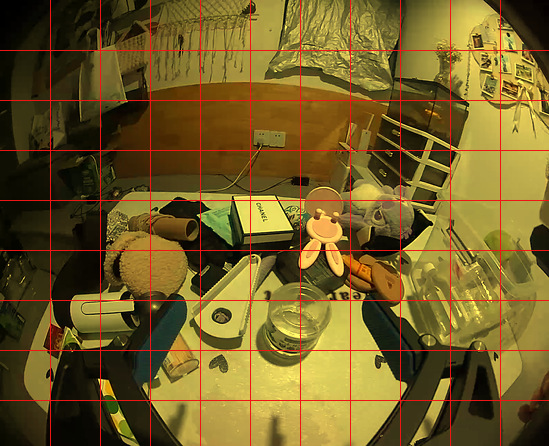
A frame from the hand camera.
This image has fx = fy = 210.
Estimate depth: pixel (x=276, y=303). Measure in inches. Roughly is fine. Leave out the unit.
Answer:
10
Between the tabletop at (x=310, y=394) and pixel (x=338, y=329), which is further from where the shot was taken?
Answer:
pixel (x=338, y=329)
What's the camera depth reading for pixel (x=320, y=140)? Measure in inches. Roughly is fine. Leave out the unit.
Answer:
41
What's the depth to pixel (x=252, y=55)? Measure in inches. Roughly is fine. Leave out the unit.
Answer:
30
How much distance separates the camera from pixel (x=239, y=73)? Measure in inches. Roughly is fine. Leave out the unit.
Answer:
32
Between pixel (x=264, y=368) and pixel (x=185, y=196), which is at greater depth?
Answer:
pixel (x=185, y=196)
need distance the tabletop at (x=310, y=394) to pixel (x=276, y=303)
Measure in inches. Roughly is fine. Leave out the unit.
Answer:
6
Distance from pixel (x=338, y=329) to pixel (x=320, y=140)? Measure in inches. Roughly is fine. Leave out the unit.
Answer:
39
